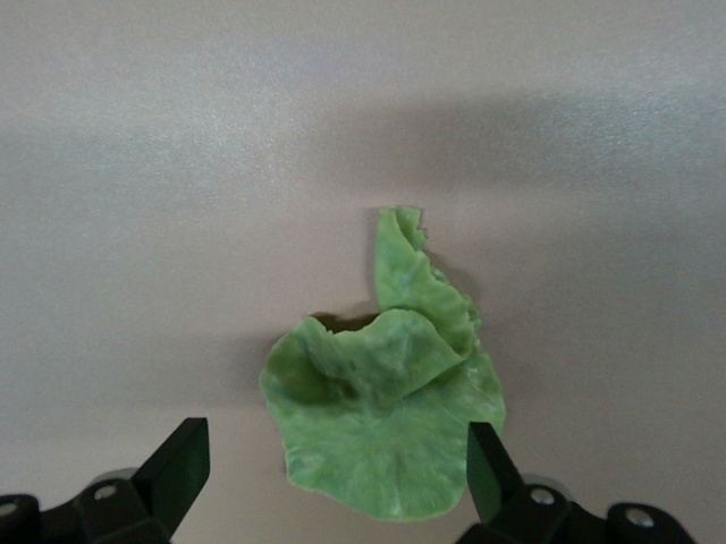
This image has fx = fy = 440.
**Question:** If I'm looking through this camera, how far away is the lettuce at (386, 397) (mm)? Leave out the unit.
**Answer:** 191

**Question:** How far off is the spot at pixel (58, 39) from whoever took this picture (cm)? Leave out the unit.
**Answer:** 16.3

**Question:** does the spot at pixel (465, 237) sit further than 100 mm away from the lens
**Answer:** Yes

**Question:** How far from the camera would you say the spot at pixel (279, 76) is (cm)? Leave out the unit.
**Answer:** 16.5

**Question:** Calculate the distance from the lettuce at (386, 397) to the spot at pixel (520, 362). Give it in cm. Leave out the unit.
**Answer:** 6.2

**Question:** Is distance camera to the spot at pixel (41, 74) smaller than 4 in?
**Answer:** No

